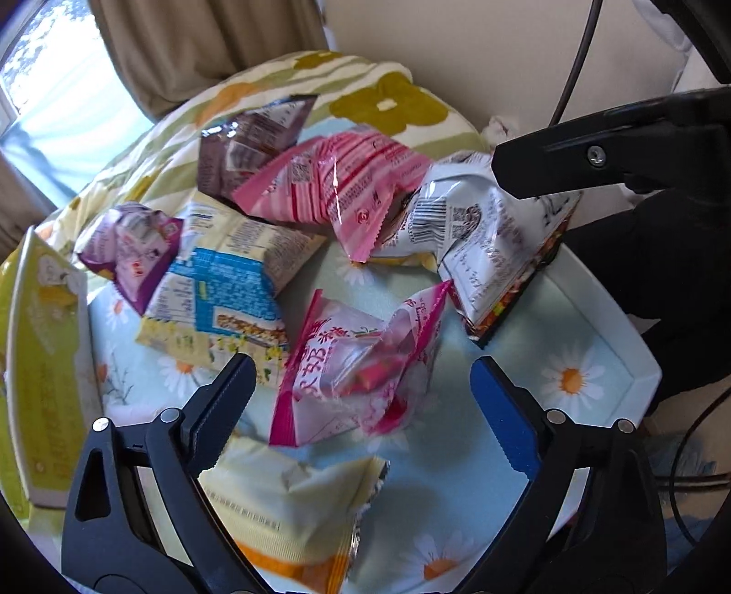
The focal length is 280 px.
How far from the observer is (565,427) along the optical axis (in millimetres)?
57

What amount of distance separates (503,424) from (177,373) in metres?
0.25

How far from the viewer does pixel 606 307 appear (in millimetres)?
159

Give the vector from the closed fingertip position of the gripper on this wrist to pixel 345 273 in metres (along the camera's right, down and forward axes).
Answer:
(-0.015, -0.043, 0.090)

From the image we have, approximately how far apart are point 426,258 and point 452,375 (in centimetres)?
8.6

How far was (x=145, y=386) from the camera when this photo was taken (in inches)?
7.72

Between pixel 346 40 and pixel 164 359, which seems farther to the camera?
pixel 346 40

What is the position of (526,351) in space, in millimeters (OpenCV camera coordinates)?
(114, 49, 173)

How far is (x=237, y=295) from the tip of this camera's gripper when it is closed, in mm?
99

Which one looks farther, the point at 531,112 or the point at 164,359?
the point at 531,112

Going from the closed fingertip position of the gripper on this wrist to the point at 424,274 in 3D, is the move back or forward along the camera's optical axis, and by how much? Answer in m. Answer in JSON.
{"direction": "forward", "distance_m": 0.082}

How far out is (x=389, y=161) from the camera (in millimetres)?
206

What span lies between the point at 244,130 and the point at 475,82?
800 millimetres

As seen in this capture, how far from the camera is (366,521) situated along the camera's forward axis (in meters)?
0.14

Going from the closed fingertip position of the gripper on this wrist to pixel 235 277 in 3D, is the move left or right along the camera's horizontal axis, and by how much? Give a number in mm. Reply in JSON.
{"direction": "left", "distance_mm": 86}

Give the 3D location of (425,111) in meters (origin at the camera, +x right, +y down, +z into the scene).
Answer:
(0.143, -0.411, 0.573)

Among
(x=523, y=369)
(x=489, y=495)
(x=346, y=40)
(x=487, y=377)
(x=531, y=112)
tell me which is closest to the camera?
(x=487, y=377)

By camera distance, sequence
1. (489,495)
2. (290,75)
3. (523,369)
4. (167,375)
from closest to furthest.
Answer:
(489,495) < (523,369) < (167,375) < (290,75)

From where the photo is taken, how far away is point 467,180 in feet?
0.52

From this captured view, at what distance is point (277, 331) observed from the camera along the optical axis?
178 mm

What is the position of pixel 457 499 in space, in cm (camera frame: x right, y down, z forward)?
(5.9, 13.9, 13.4)

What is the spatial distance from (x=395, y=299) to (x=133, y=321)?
0.28m

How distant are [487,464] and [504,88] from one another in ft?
2.86

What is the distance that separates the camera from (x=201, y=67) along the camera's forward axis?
2.679ft

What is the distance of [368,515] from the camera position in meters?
0.14

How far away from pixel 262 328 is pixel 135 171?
40.68 inches

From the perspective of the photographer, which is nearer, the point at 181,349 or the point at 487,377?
the point at 487,377
